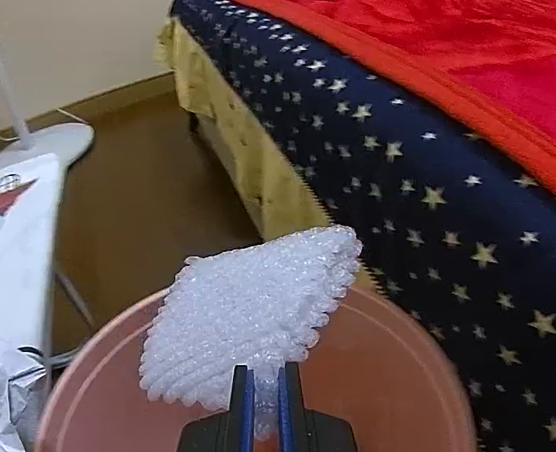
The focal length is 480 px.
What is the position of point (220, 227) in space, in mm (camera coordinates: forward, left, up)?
(1002, 119, -4)

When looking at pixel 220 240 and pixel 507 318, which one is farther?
pixel 220 240

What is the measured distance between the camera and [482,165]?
19.8 cm

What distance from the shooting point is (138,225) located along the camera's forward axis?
3.428 ft

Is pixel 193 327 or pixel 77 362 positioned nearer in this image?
pixel 193 327

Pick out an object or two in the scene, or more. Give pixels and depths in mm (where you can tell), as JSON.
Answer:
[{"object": "white foam net sleeve", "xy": [249, 315]}, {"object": "bin", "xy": [85, 401], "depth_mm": 278}]

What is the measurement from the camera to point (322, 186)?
33.9 centimetres

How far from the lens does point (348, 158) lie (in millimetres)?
292

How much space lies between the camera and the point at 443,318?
0.241 metres

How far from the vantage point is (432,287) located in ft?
0.786

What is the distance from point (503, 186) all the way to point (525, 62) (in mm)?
105

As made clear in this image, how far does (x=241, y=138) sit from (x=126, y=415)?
34.1 centimetres

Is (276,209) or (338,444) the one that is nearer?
(338,444)

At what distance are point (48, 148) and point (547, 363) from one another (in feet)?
4.550

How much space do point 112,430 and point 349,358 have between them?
0.561ft

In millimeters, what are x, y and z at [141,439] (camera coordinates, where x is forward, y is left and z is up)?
(316, 100, -155)

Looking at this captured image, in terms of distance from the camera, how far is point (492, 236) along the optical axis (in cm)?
18.3

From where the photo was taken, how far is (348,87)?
0.292m
